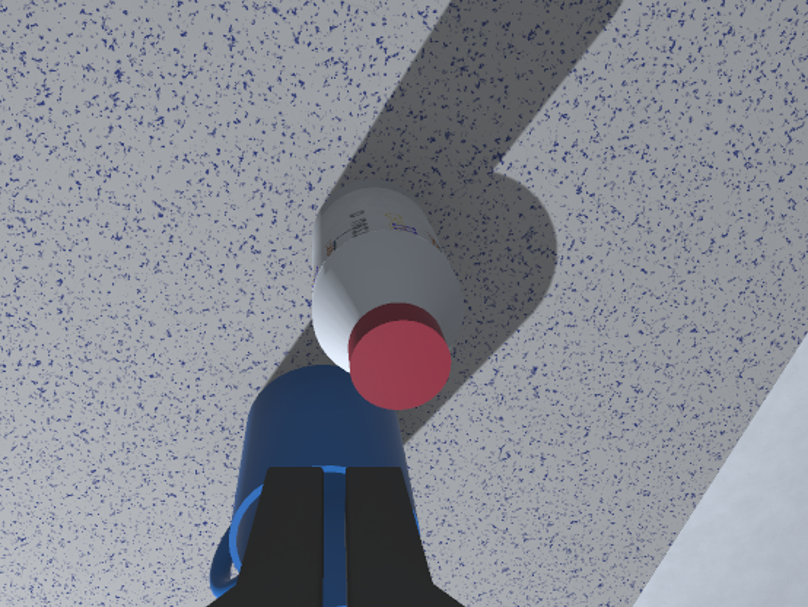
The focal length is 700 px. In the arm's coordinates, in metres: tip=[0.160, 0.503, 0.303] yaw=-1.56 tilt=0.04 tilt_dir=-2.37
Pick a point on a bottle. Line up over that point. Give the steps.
Bottle: at (384, 294)
Going straight down, the gripper lands at: (321, 197)
Gap right in the image ≈ 0.018 m
Gap up in the image ≈ -0.003 m
Image right, in the arm's axes = (cos(yaw), sin(yaw)) = (cos(-1.56), sin(-1.56)) = (0.011, -1.000)
Image up, in the arm's axes = (-sin(yaw), cos(yaw)) = (1.000, 0.011)
Move = gap right × image right + gap up × image up = 0.018 × (0.011, -1.000) + (-0.003) × (1.000, 0.011) = (-0.003, -0.018) m
Target = tip + move = (0.160, 0.503) + (-0.003, -0.018) = (0.157, 0.485) m
Distance to move = √((-0.003)² + (-0.018)²) = 0.018 m
Lined up before the move (within 0.02 m)? 0.018 < 0.02, so yes
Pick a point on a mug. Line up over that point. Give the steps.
Mug: at (309, 435)
Going straight down, the gripper lands at: (321, 197)
Gap right in the image ≈ -0.007 m
Gap up in the image ≈ -0.084 m
Image right, in the arm's axes = (cos(yaw), sin(yaw)) = (cos(-1.56), sin(-1.56)) = (0.011, -1.000)
Image up, in the arm's axes = (-sin(yaw), cos(yaw)) = (1.000, 0.011)
Move = gap right × image right + gap up × image up = -0.007 × (0.011, -1.000) + (-0.084) × (1.000, 0.011) = (-0.084, 0.006) m
Target = tip + move = (0.160, 0.503) + (-0.084, 0.006) = (0.076, 0.509) m
Distance to move = √((-0.084)² + 0.006²) = 0.084 m
Lined up before the move (within 0.02 m)? 0.084 ≥ 0.02, so no
